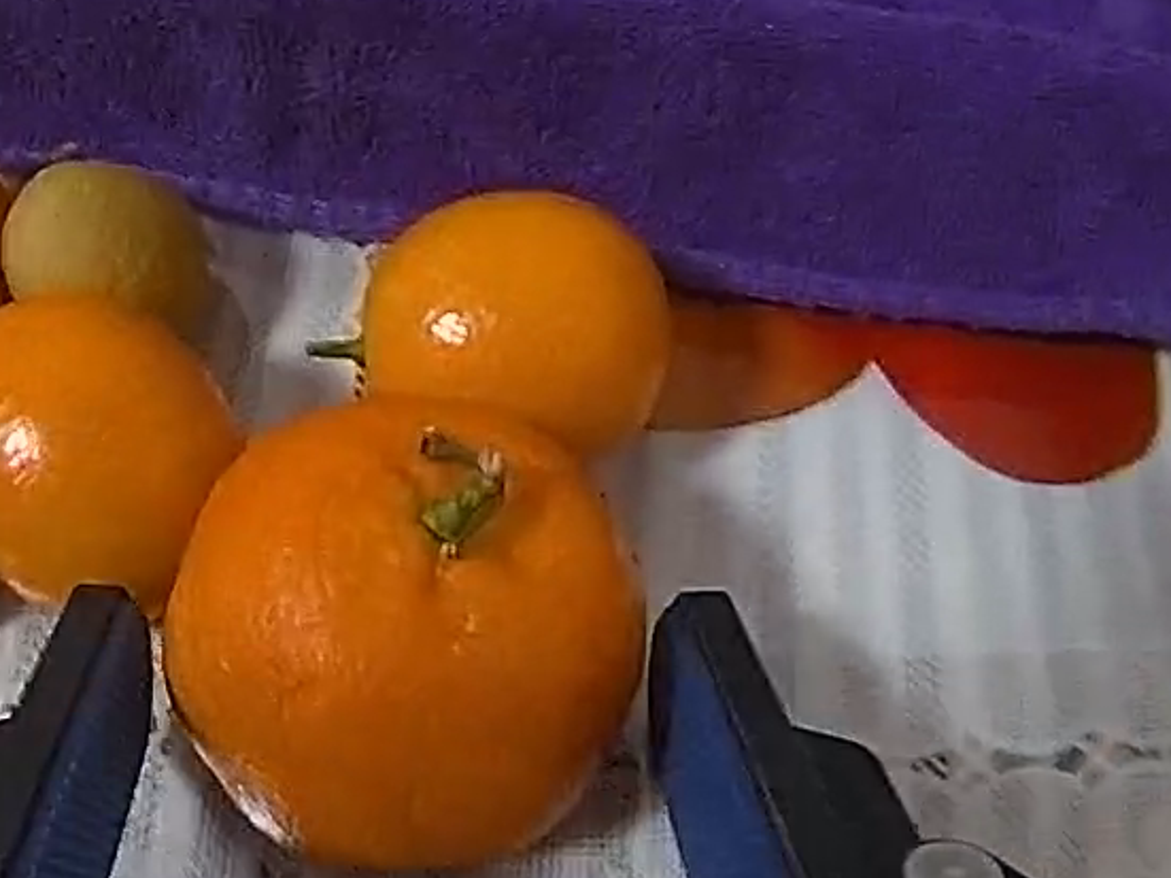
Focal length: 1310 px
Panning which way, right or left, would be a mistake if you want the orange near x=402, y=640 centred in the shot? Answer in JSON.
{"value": "right"}

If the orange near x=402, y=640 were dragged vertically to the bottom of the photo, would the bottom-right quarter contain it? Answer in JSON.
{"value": "no"}

